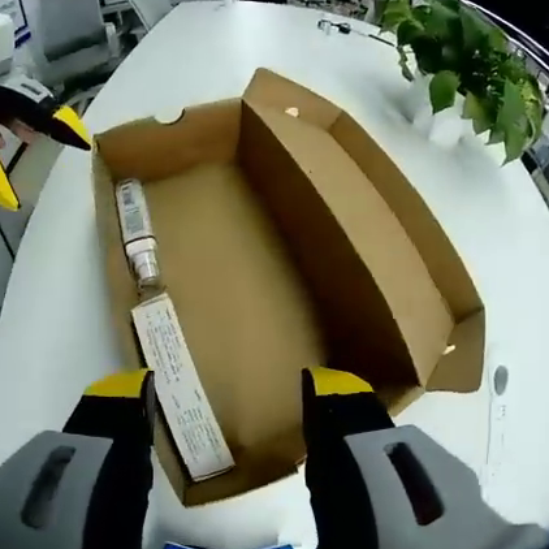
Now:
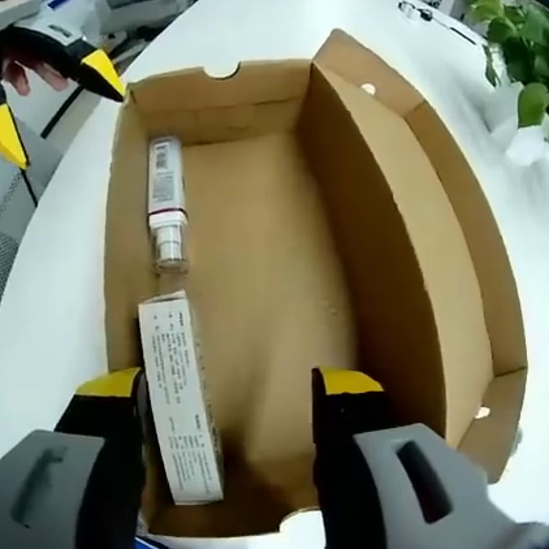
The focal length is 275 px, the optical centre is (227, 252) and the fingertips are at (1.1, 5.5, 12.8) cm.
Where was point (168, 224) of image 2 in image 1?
[143, 249]
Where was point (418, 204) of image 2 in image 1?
[348, 202]
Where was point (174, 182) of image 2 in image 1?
[142, 215]
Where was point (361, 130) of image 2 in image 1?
[288, 150]
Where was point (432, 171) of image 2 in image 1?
[359, 170]
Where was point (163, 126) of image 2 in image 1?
[125, 169]
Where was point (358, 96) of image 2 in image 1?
[283, 122]
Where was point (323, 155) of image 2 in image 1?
[261, 175]
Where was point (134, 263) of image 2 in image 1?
[126, 281]
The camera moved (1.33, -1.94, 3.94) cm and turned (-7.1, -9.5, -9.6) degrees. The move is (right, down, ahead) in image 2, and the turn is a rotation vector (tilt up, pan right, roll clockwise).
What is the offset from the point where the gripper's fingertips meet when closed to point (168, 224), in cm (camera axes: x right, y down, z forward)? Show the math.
Same point in image 1: (143, 249)
Lens distortion: small
With the camera's turn undone = (143, 249) rotated by (7.1, 9.5, 9.6) degrees = (194, 206)
Parallax in x = 194 - 168 = 26 px
Pixels from centre = 194 - 227 = -33 px
Depth = (focal length * move right - pixels from centre * move ahead) / parallax = (275 * 1.33 - (-33) * 3.94) / 26 = (365.75 - (-130.02)) / 26 = 495.77 / 26 = 19.1 cm
Right of the camera = (x - centre x) * depth / focal length = (168 - 227) * 19.1 / 275 = -4.1 cm
Down from the camera = (y - centre y) * depth / focal length = (224 - 252) * 19.1 / 275 = -1.9 cm
Offset = (right, down, depth) - fingertips = (-4.1, -1.9, 19.1) - (1.1, 5.5, 12.8) = (-5.2, -7.4, 6.3) cm
If I closed now, would that point be between the fingertips? no
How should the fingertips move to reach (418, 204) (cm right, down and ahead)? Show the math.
Same point in image 1: (348, 202)
Lens distortion: too large to triangulate
Depth ≈ 14.3 cm
Right of the camera ≈ 12.2 cm
Down from the camera ≈ -3.0 cm
Offset = (right, down, depth) - fingertips = (12.2, -3.0, 14.3) - (1.1, 5.5, 12.8) = (11.1, -8.5, 1.5) cm
If I closed now, would that point be between the fingertips? no
